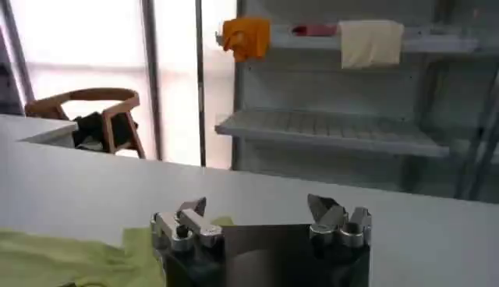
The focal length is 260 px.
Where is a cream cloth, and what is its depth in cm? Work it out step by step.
Location: (371, 37)
Opposite edges: (341, 45), (401, 42)
Size in pixels = √((401 − 341)² + (45 − 42)²) = 60 px
Real size ≈ 19.3 cm
Depth = focal length × real size / size in pixels = 260 × 19.3 / 60 = 83.6 cm
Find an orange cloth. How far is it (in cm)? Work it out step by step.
Location: (246, 31)
Opposite edges: (224, 40), (269, 40)
Size in pixels = 269 − 224 = 45 px
Real size ≈ 17.3 cm
Depth = focal length × real size / size in pixels = 260 × 17.3 / 45 = 100.0 cm
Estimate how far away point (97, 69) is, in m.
1.91
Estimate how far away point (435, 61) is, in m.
1.12
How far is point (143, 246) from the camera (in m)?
0.33
